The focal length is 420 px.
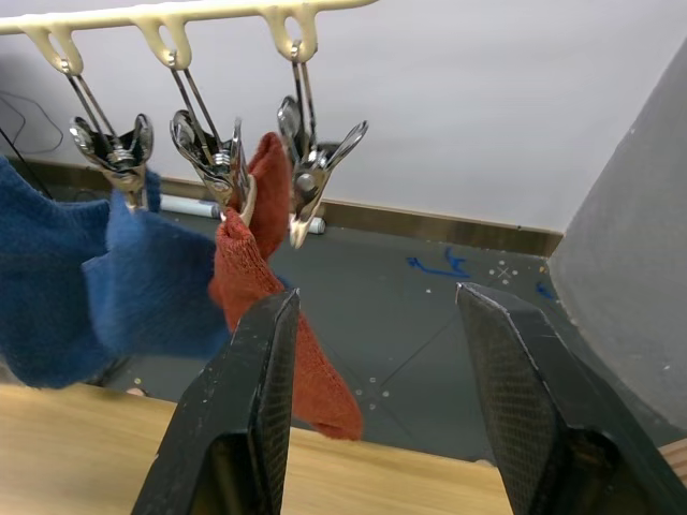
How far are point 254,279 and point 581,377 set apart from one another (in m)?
0.13

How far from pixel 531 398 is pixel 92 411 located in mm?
360

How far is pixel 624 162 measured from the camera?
86.9cm

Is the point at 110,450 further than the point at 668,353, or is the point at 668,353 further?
the point at 668,353

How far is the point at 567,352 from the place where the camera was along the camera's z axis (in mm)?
68

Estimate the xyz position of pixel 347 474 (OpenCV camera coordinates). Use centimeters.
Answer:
(0.2, 15.8, 30.5)

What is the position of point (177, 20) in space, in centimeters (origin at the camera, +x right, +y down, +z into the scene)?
(-6.3, -9.1, 15.7)

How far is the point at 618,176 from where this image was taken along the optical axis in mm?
886

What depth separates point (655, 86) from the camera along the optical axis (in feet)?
2.71

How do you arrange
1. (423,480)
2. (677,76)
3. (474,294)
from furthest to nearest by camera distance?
(677,76), (423,480), (474,294)

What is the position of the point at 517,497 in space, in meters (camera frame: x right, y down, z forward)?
(0.030, 0.041, 0.072)

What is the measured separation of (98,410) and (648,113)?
1009 mm

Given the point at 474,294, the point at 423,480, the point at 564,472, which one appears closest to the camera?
the point at 564,472

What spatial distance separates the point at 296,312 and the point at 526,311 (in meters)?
0.05

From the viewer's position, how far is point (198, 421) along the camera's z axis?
0.197 feet

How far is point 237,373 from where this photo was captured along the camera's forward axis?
66 mm

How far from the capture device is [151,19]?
6.22 inches

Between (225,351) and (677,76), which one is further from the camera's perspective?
(677,76)

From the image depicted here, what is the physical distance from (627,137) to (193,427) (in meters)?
1.05

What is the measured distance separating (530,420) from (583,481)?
1.0 centimetres

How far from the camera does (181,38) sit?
0.16 m

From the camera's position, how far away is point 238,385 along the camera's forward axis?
64 millimetres
